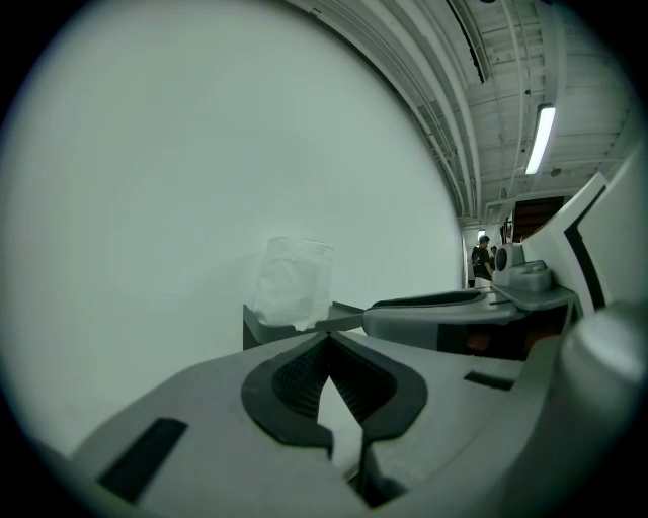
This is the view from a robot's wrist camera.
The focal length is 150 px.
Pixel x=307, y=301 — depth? 16.2 cm.
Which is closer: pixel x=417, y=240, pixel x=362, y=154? Pixel x=362, y=154.
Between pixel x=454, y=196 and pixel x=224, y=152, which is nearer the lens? Pixel x=224, y=152.
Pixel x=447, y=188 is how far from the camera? 185.2 cm.
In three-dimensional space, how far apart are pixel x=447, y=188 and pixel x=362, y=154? 236.6 cm.
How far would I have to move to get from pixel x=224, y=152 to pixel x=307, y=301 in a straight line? 25.8 cm.
